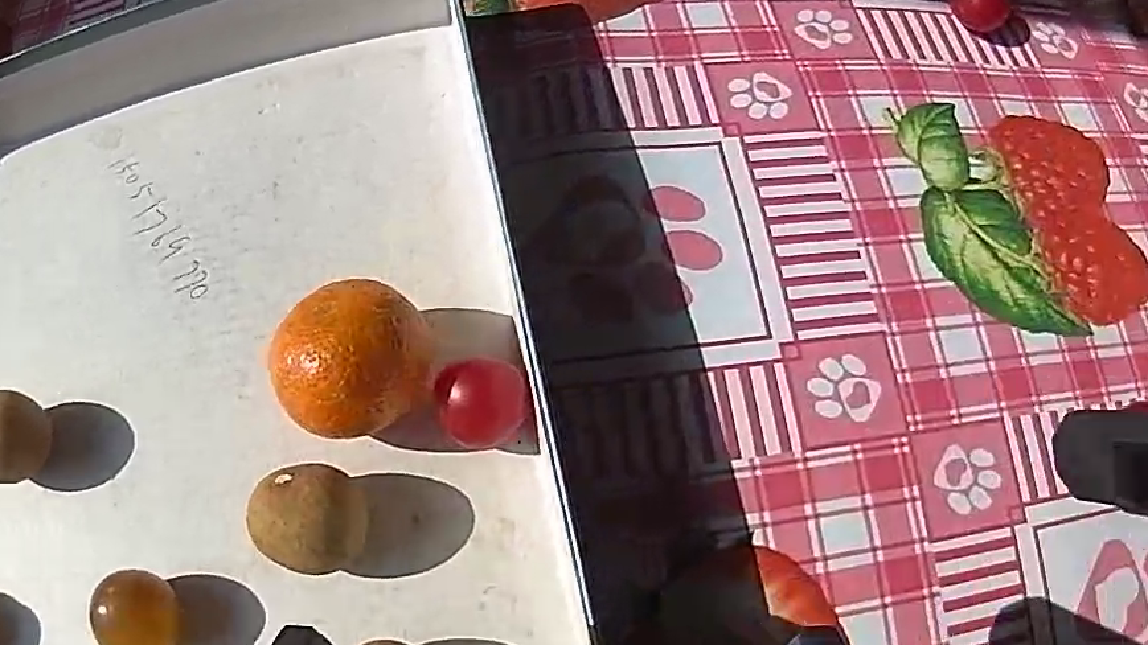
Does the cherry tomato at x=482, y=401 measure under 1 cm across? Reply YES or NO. NO
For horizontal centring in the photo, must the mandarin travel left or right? right
